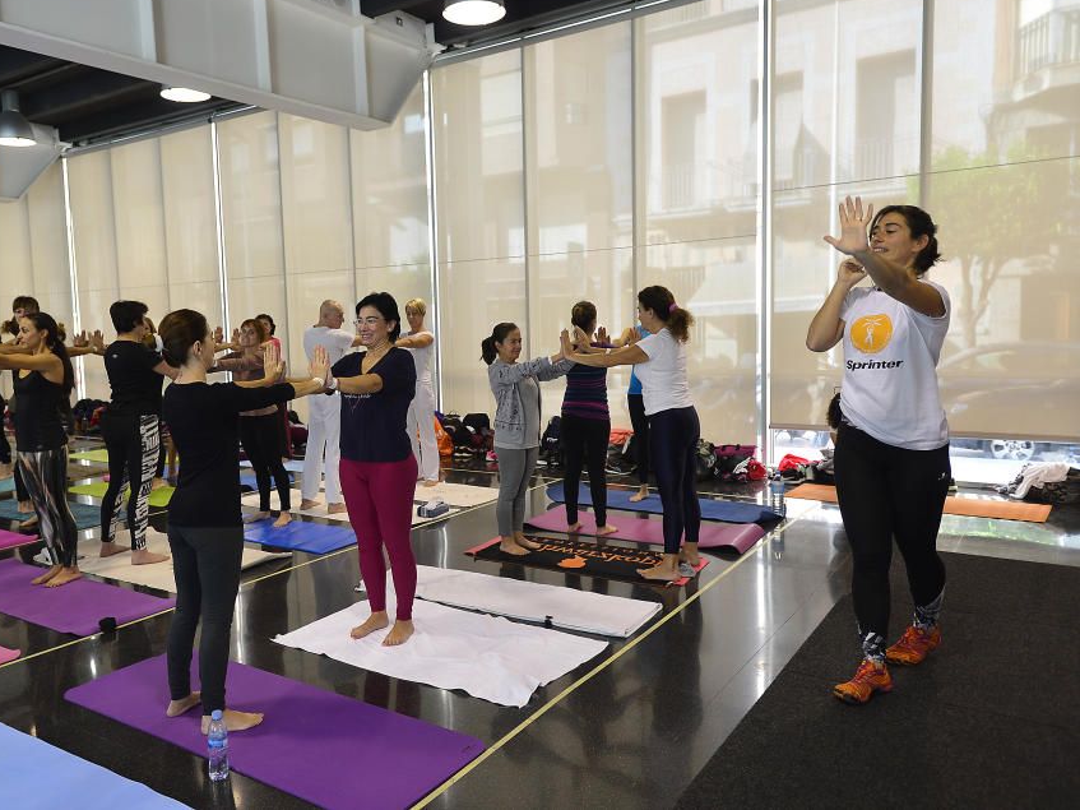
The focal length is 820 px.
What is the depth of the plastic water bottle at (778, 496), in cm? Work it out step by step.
Edge pixels: (776, 479), (781, 518)
Physical span ≈ 31.1 cm
Apparent span = √((781 - 776)² + (518 - 479)²) = 39 px
Distance = focal length × physical span / apparent span = 820 × 31.1 / 39 = 653.9 cm
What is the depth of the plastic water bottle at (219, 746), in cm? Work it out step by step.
Edge pixels: (217, 710), (218, 782)
Physical span ≈ 23.8 cm
Apparent span = √((218 - 217)² + (782 - 710)²) = 72 px
Distance = focal length × physical span / apparent span = 820 × 23.8 / 72 = 271.1 cm
